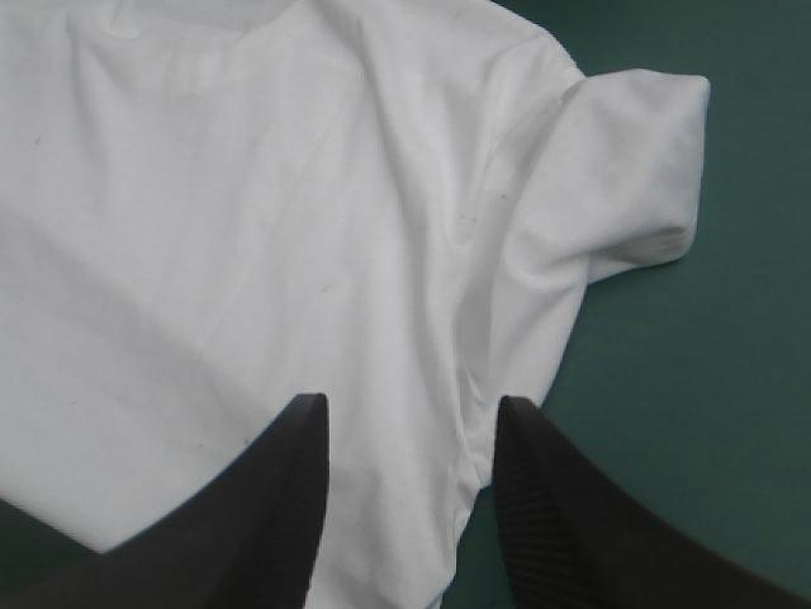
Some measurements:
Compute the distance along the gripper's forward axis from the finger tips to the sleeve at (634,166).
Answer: 6.7 in
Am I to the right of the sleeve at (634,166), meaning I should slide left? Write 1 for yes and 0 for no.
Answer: 0
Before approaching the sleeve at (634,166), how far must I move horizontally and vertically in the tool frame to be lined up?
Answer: 3.9 in to the right; 0.8 in up
